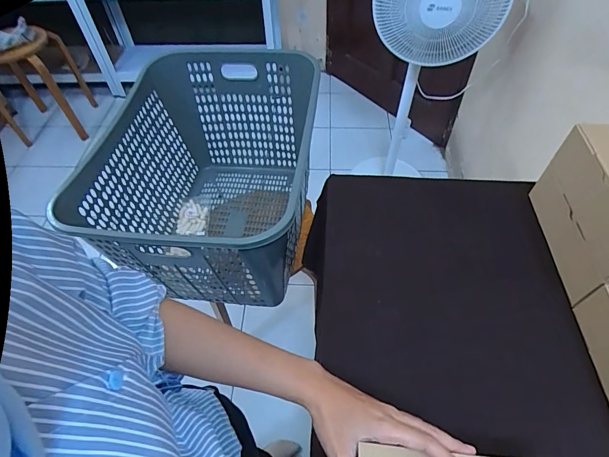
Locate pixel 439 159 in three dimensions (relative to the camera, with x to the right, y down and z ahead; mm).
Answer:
(677, -347, 1916)

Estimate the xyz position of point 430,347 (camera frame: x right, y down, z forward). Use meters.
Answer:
(0.165, 0.155, 0.499)

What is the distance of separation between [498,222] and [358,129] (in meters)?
1.545

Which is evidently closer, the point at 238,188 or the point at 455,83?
the point at 238,188

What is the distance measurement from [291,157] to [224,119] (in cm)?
21.5

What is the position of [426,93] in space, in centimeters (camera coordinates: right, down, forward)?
(43.5, -48.1, 135.7)

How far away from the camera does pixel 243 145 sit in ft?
3.687

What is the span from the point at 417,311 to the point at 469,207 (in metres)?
0.209

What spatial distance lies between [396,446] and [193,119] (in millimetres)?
981

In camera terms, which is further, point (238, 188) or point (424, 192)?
point (238, 188)

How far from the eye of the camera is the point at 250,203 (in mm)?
1072

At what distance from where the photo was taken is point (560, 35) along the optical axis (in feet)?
3.542

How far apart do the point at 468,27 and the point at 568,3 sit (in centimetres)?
26.3

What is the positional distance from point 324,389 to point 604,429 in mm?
337

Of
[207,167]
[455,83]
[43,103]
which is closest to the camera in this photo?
[207,167]

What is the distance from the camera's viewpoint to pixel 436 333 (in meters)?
0.509

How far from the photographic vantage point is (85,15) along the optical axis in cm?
178.5

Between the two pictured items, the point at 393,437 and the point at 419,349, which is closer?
the point at 393,437

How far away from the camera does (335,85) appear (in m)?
2.250

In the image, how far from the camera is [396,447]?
13.45 inches

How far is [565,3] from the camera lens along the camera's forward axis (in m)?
1.010

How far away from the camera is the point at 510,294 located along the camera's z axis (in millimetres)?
540

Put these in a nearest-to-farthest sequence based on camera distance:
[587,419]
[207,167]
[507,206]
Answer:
[587,419], [507,206], [207,167]
